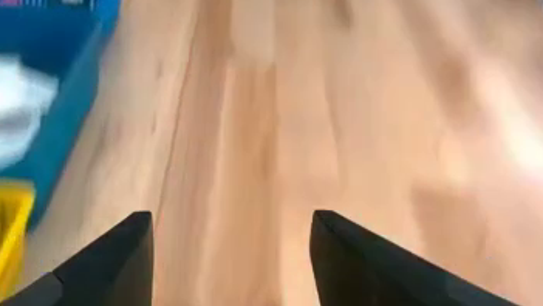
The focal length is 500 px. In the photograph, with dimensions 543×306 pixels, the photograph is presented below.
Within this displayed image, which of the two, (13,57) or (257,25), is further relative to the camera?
(257,25)

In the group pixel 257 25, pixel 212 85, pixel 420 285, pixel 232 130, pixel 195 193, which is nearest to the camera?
pixel 420 285

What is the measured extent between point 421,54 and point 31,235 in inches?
15.57

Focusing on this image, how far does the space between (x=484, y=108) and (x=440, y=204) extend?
13.8 centimetres

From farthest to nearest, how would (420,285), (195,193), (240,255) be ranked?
(195,193), (240,255), (420,285)

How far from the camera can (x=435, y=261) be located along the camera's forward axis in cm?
31.9

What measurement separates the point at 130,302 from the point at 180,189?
0.256m

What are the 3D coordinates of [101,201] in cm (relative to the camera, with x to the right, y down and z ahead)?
(-11.0, 3.2, 31.3)

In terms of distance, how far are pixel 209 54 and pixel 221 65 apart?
0.021 meters

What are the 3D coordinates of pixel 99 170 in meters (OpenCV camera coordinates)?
(-0.119, 0.012, 0.335)

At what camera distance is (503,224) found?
13.83 inches

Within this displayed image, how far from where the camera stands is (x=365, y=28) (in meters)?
0.545

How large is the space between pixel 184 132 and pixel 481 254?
214 mm

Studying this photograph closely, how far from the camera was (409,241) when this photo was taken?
0.328m

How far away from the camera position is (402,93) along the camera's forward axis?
1.502ft

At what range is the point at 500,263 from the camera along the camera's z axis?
1.068 feet

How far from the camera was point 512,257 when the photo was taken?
33.1 cm

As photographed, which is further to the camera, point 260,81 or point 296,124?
point 260,81

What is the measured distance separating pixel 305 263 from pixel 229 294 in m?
0.051

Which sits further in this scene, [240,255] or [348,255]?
[240,255]

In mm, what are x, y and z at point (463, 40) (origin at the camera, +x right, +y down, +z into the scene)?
(193, -115, 547)

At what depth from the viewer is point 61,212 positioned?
0.301m

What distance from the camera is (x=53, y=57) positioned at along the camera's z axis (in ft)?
1.281
